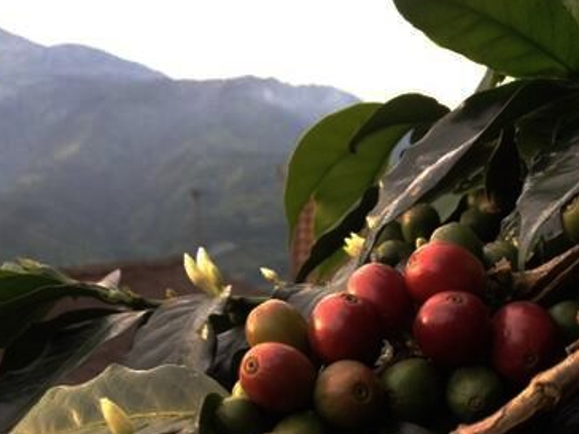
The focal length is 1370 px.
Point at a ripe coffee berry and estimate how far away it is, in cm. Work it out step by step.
Pixel: (452, 328)
Endpoints: (415, 342), (489, 313)
Size in the image = √((489 − 415)² + (342 − 313)²) = 79 px
Actual size ≈ 1.6 cm
Distance = focal length × actual size / size in the image = 1370 × 1.6 / 79 = 27.7 cm
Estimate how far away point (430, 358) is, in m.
0.280
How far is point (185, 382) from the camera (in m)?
0.293
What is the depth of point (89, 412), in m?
0.297
